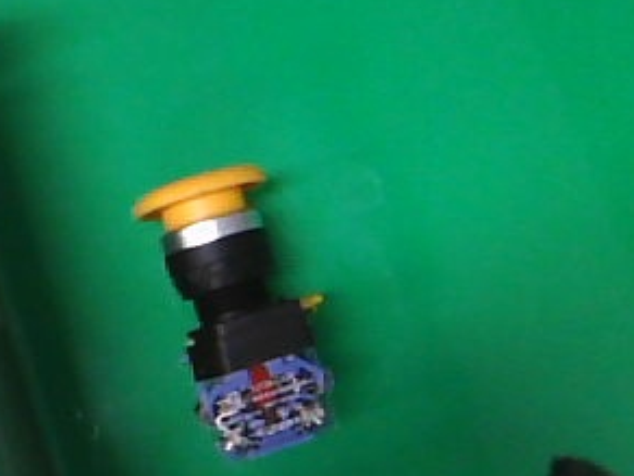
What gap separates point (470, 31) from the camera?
335 mm

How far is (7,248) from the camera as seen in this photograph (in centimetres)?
29.5

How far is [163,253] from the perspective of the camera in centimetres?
28.4

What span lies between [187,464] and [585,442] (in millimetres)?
116

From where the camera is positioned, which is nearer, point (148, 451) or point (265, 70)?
point (148, 451)

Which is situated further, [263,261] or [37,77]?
[37,77]

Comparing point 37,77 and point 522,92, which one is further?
point 522,92

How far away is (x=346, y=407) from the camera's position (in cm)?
30.7

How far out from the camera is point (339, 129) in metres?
0.321

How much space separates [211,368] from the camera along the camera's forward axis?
27.5 cm

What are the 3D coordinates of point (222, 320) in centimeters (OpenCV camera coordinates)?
(-2.5, 2.1, 27.6)

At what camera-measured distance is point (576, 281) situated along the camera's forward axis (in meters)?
0.326

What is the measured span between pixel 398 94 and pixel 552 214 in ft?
0.192

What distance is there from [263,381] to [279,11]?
11.6 centimetres

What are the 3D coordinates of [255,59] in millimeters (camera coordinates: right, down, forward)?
(-19, -53, 320)

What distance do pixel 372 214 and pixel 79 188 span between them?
86 millimetres

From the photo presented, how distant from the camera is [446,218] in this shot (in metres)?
0.322

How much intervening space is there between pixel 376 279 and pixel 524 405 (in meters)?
0.056

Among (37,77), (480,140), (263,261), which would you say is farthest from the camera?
(480,140)

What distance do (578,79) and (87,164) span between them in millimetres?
152

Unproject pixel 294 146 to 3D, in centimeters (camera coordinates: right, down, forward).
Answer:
(-0.7, -2.7, 31.8)

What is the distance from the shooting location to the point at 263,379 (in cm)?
27.5

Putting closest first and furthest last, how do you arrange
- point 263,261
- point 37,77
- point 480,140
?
1. point 263,261
2. point 37,77
3. point 480,140
